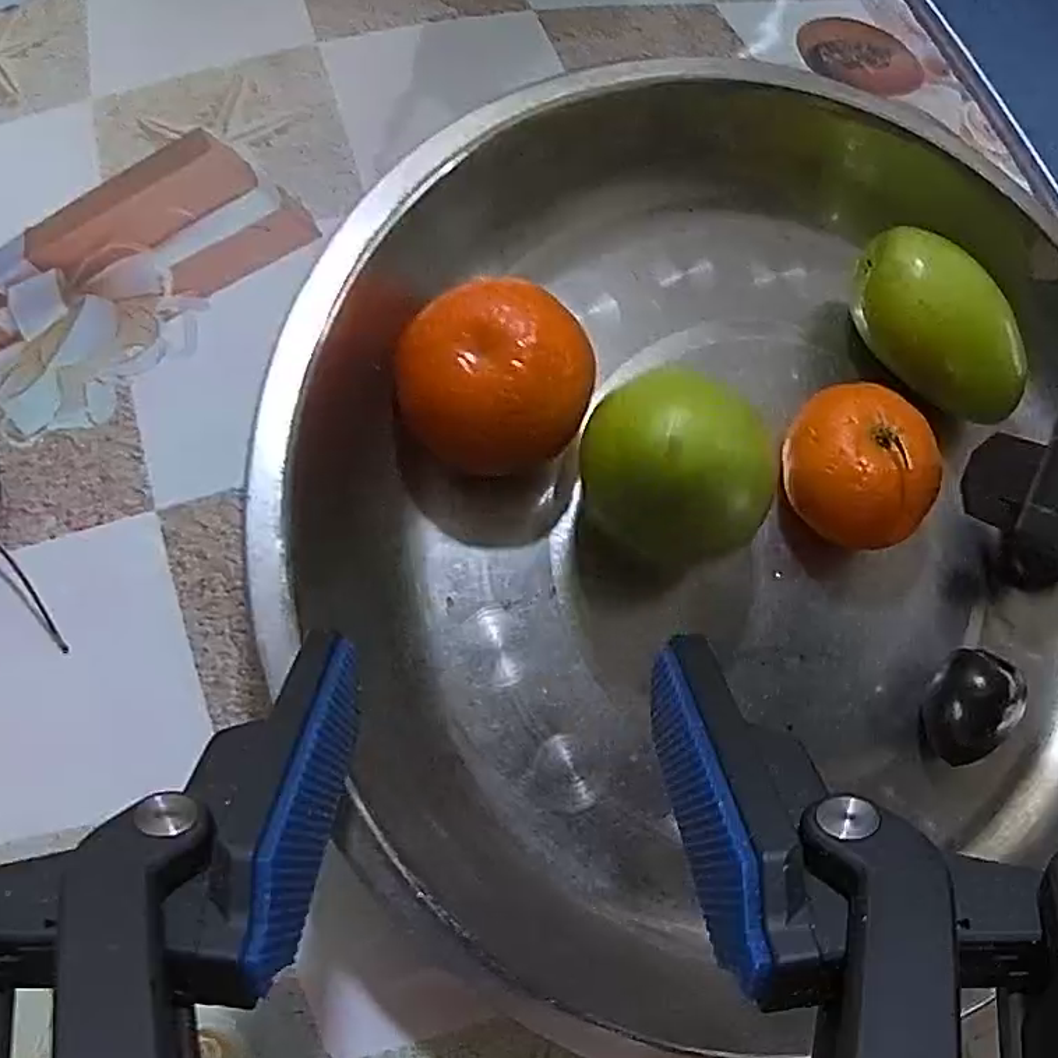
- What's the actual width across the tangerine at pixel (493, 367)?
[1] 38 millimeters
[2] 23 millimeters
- [1]
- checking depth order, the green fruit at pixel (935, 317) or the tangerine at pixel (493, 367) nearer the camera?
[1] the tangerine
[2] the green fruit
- [1]
